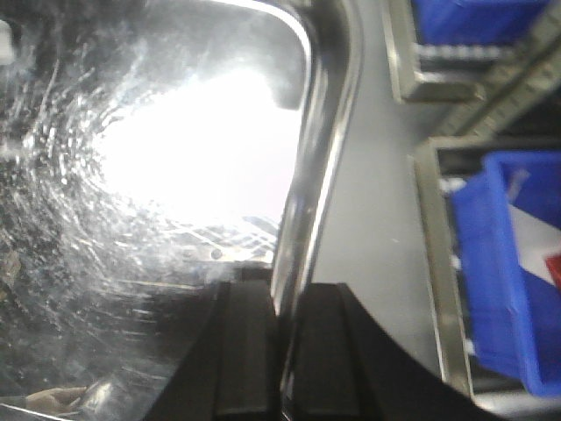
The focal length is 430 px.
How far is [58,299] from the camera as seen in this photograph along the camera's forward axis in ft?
0.67

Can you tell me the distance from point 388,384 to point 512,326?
73.3 centimetres

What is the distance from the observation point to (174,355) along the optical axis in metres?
0.20

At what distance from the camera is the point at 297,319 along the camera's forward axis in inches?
3.90

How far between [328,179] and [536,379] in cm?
77.6

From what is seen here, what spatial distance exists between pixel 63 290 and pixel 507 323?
2.250 ft

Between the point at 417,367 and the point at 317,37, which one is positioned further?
the point at 317,37

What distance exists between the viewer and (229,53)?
214 mm

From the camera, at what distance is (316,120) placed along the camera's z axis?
18.6 centimetres

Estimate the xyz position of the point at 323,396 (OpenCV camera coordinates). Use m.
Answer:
(0.008, 0.036, 0.077)

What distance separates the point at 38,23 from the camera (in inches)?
8.36

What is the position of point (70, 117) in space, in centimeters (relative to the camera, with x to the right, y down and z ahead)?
(-10.1, -3.8, 21.2)

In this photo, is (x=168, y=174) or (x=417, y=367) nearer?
(x=417, y=367)

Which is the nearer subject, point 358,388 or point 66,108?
point 358,388

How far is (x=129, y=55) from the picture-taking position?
21.2 centimetres

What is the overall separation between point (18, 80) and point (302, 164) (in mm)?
144

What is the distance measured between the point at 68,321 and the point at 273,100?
0.467 feet

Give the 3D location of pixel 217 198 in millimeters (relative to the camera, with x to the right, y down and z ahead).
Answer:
(-31, 1, 217)

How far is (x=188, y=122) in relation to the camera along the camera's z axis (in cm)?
21.7

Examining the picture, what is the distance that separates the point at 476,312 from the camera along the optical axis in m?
0.68

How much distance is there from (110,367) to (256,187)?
0.351ft
